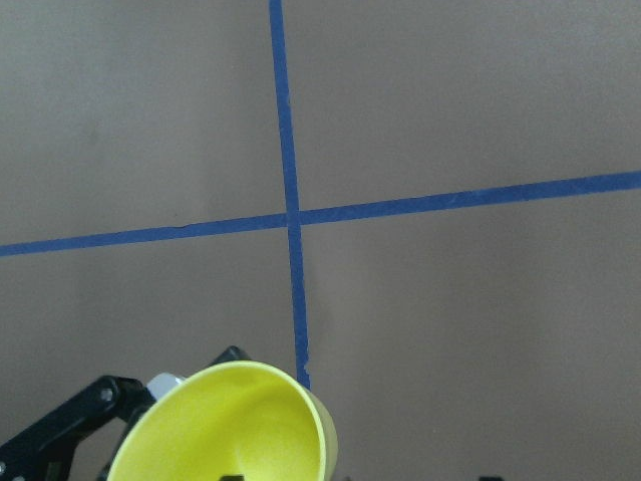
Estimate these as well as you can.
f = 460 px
For pixel (335, 153) versus pixel (540, 138), the deeper object is pixel (335, 153).
Looking through the camera, pixel (495, 163) is about 29 cm away.
Compared with pixel (577, 316), pixel (110, 176) is farther from the lens by 12 cm.
From the lens, pixel (580, 131) is about 27 cm away.
distance from pixel (495, 163) to pixel (402, 369) is roughly 14 cm
The straight-line distance between pixel (335, 153) and pixel (577, 316) is 18 cm.
Taking depth into account, pixel (110, 176) and pixel (580, 131) are 35 cm apart.
The picture puts pixel (402, 369) at a depth of 30 cm.
